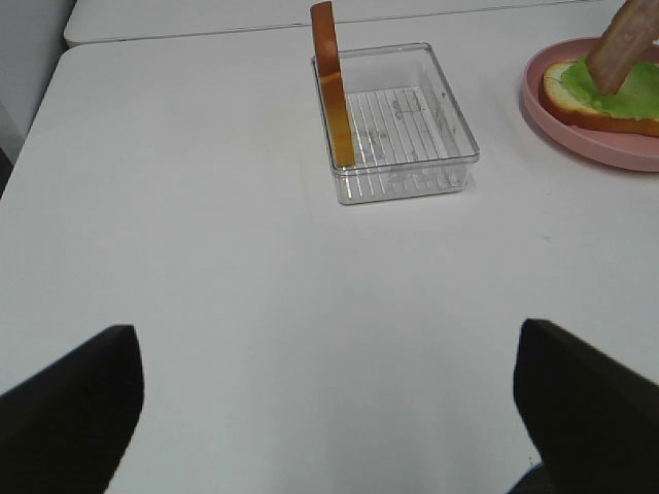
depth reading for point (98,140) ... 55.6 cm.
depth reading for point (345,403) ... 36.1 cm.
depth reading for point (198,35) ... 69.1 cm.
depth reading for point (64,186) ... 51.2 cm.
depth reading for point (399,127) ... 55.7 cm.
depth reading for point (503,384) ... 36.6 cm.
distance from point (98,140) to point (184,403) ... 32.7 cm.
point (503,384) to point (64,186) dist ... 44.2 cm.
